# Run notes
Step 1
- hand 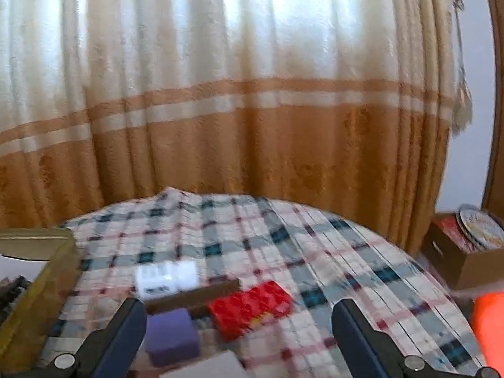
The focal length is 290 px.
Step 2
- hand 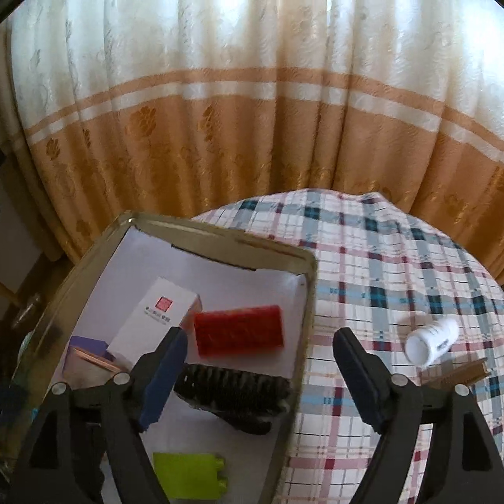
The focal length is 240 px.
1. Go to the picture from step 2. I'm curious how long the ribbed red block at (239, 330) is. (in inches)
2.5 inches
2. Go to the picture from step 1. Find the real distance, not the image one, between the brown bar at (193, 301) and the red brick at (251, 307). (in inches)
2.0 inches
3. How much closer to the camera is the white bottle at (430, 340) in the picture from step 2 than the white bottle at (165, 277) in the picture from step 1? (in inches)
3.7 inches
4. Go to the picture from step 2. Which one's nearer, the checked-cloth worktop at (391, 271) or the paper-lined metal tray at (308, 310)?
the paper-lined metal tray
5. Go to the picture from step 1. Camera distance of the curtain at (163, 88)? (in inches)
20.6 inches
